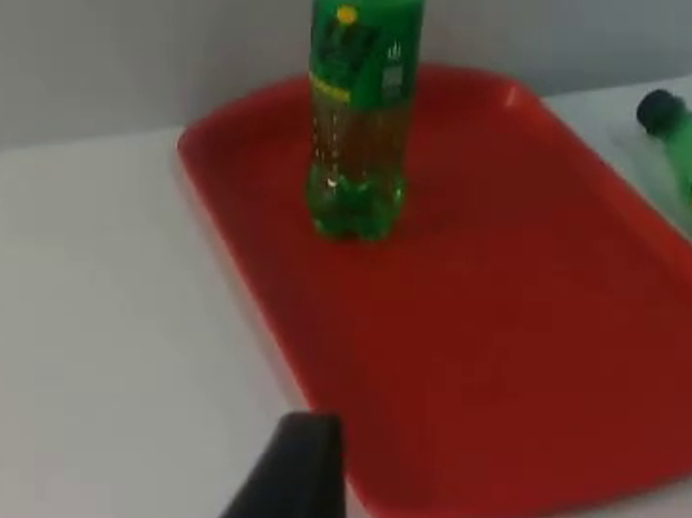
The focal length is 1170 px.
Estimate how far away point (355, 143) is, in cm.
64.0
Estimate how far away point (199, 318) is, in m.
0.615
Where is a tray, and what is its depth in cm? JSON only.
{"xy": [559, 339], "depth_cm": 62.0}
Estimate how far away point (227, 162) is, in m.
0.737
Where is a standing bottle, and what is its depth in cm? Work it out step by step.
Position in the image: (365, 54)
Edges: (312, 22), (420, 30)
Size in the image = √((420 - 312)² + (30 - 22)²) = 108 px
Real size ≈ 5.6 cm
Depth = focal length · real size / size in the image = 1170 · 5.6 / 108 = 60.7 cm
